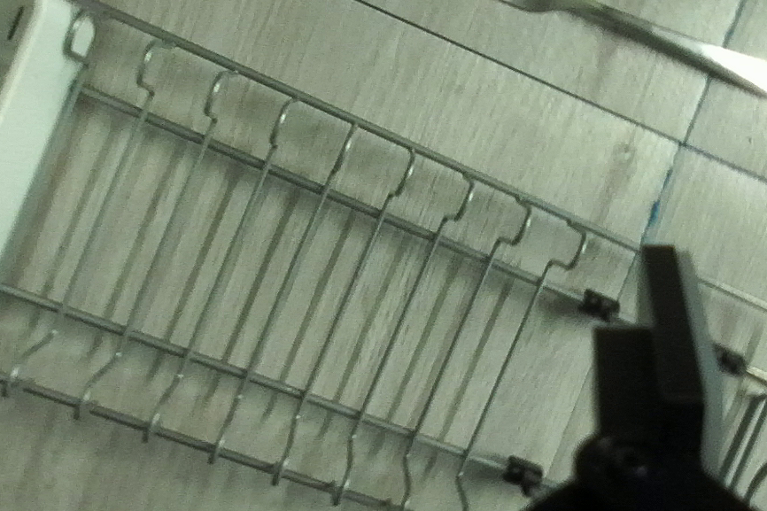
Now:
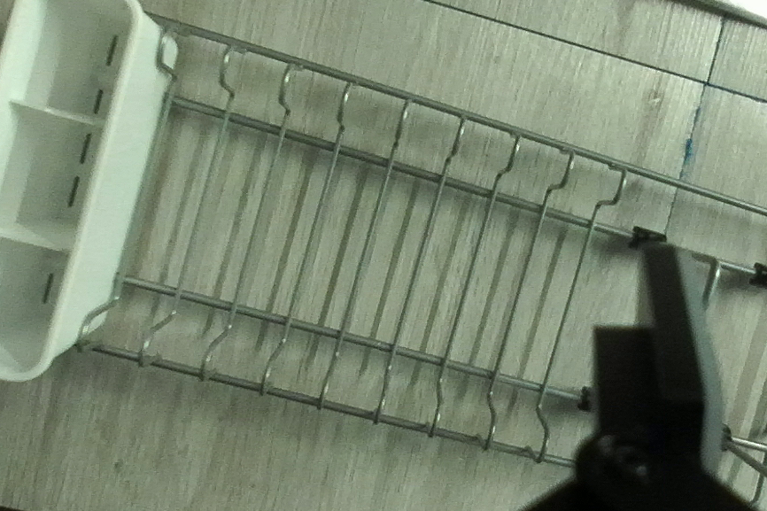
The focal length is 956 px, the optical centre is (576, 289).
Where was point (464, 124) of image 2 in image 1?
[414, 158]
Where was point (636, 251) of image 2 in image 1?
[585, 316]
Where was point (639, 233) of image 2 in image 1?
[591, 297]
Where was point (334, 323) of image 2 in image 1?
[240, 360]
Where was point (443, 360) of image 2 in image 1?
[358, 414]
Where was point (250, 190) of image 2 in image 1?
[160, 201]
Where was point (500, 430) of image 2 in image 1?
[414, 496]
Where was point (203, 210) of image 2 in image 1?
[104, 218]
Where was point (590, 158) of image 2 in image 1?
[547, 211]
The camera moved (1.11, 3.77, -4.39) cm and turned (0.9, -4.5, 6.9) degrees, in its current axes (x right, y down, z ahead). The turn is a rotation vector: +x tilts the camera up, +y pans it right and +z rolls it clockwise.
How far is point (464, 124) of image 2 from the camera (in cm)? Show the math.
Same point in image 1: (414, 158)
Lens distortion: small
With the camera's turn undone = (414, 158) rotated by (-0.9, 4.5, -6.9) degrees = (477, 190)
Parallax in y = 190 - 124 = 66 px
Pixels from centre = 190 - 289 = -99 px
Depth = (focal length · move down - pixels from centre · move ahead) / parallax = (956 · 3.77 - (-99) · (-4.39)) / 66 = (3604.12 - 434.61) / 66 = 3169.51 / 66 = 48.0 cm
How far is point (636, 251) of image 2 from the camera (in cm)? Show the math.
Same point in image 1: (585, 316)
Lens distortion: small
With the camera's turn undone = (585, 316) rotated by (-0.9, 4.5, -6.9) degrees = (664, 325)
Parallax in y = 325 - 251 = 74 px
Pixels from centre = 325 - 289 = 36 px
Depth = (focal length · move down - pixels from centre · move ahead) / parallax = (956 · 3.77 - 36 · (-4.39)) / 74 = (3604.12 - (-158.04)) / 74 = 3762.16 / 74 = 50.8 cm
